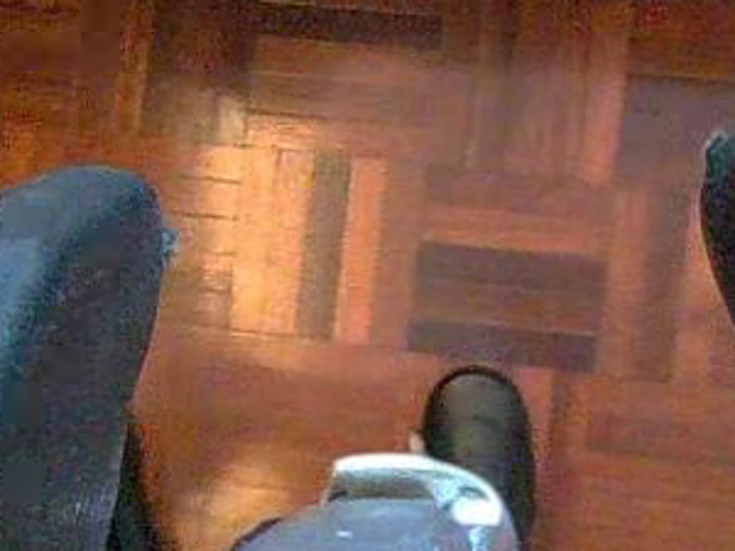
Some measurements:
**Compute the depth of the surface at (140, 530) in camera coordinates. [cm] Round it. Return JSON.**
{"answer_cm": 69}

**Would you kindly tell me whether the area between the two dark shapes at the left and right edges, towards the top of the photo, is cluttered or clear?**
It is clear.

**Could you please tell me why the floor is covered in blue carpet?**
Actually, the floor isn't blue carpet; it has a reddish-brown wood parquet pattern.

**Looking at this photo, what's the depth of the floor at (459, 241) in cm? Round it. Return JSON.**
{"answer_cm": 68}

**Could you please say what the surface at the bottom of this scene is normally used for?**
It is a floor, which is normally used for walking and standing on.

